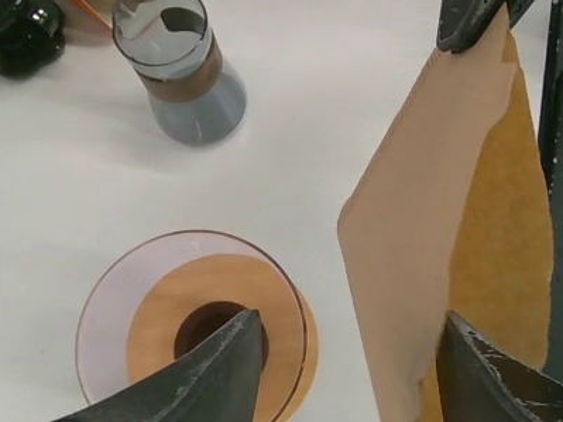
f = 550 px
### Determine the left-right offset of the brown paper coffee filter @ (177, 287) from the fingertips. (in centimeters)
Left by 11.1 cm

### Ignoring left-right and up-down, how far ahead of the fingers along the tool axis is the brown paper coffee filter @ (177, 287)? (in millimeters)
126 mm

